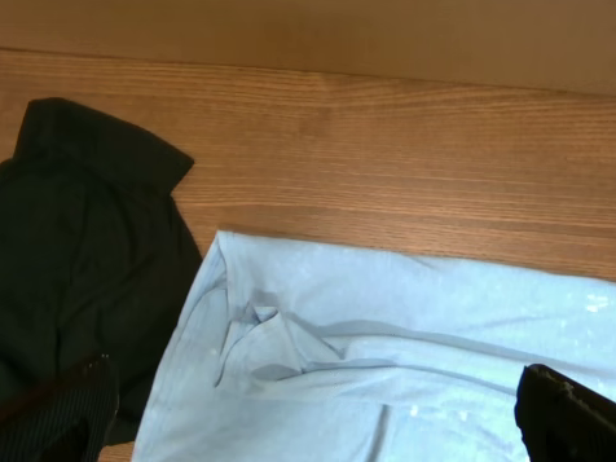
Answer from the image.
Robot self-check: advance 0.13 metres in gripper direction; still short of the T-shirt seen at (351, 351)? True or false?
true

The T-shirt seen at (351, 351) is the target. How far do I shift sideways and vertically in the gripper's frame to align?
right 0.032 metres / down 0.226 metres

